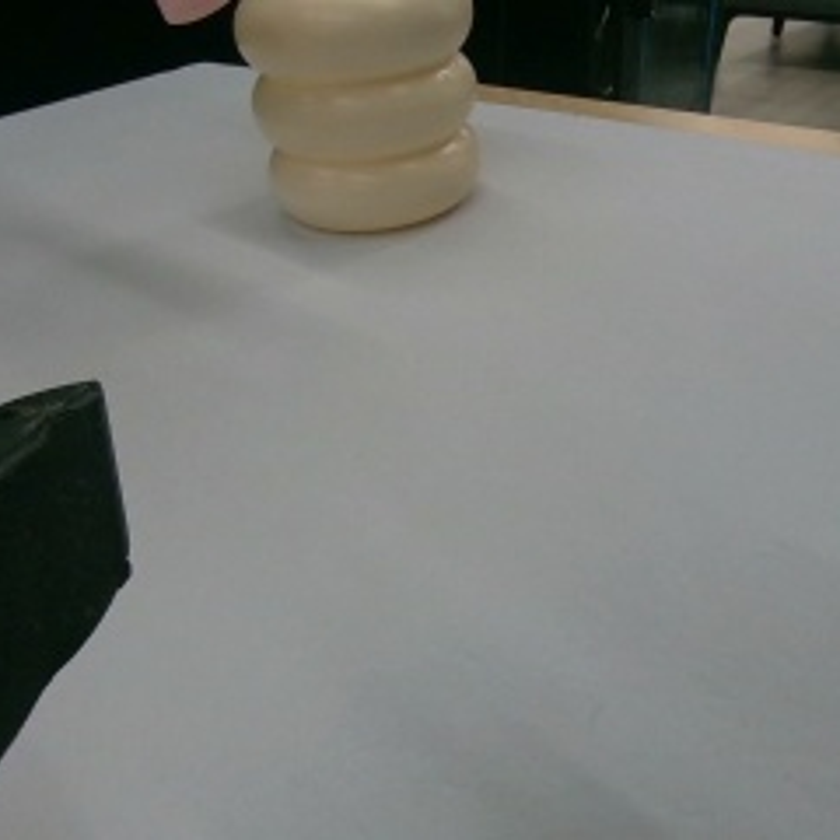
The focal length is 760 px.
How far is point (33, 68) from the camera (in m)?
0.732
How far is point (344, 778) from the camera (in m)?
0.144
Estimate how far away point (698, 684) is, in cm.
15.3
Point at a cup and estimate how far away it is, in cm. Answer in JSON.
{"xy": [372, 117], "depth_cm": 31.4}
